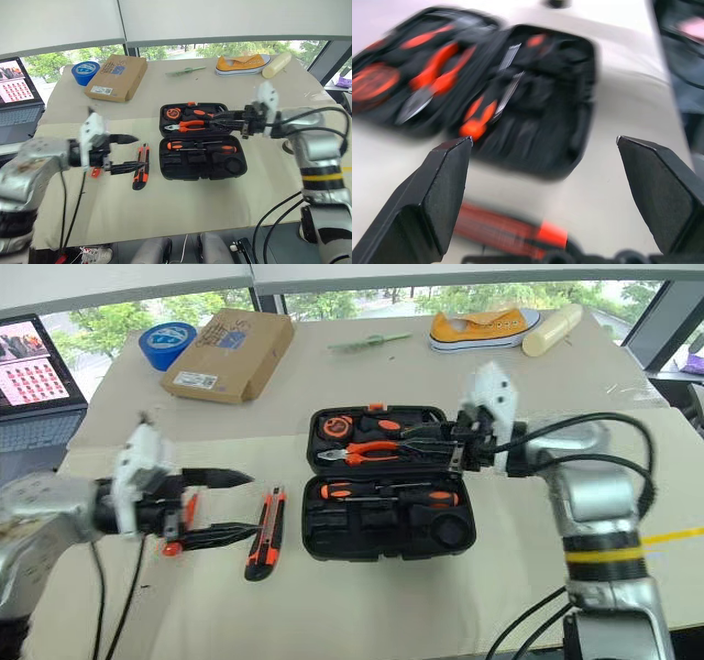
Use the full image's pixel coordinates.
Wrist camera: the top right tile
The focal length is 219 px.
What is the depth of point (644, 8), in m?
0.49
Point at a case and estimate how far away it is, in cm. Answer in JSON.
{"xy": [544, 105], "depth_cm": 25.4}
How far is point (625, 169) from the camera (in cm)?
9.6
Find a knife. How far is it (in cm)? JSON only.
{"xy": [512, 231], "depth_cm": 17.1}
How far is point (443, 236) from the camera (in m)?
0.07
